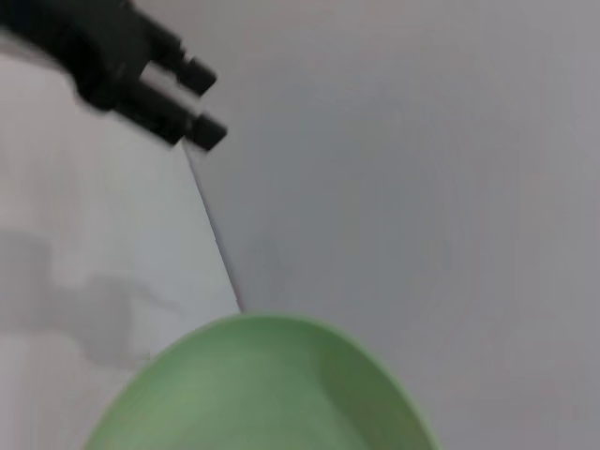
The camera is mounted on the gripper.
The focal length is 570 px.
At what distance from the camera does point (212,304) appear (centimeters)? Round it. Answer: Around 60 cm.
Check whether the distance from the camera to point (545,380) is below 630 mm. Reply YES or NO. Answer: YES
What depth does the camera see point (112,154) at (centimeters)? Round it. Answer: Approximately 65 cm.
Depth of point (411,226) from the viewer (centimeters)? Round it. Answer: About 49 cm from the camera.
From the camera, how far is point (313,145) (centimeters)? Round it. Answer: It's about 58 cm away.
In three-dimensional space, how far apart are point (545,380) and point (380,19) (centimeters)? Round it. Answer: 34 cm or so.
